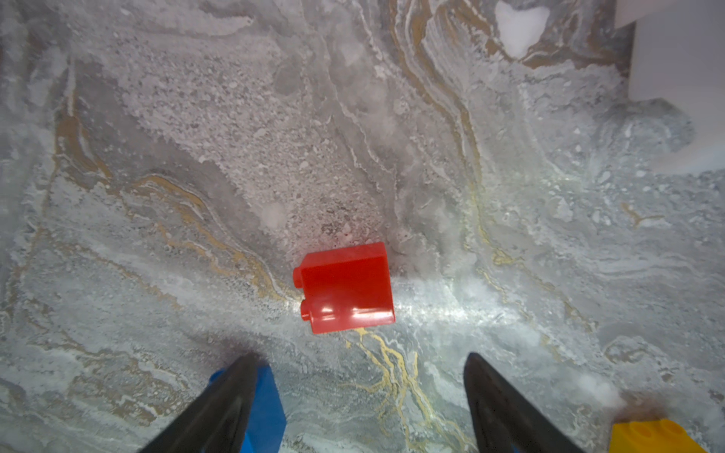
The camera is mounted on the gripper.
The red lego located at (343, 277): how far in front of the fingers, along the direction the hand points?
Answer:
2.7 cm
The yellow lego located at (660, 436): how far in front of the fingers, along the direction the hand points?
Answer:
0.9 cm
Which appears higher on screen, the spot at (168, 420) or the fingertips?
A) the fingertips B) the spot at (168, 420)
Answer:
A)
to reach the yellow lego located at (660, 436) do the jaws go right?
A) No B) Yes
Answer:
B)
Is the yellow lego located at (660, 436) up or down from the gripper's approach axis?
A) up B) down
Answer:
B)
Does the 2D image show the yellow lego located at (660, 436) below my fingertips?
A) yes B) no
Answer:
A)
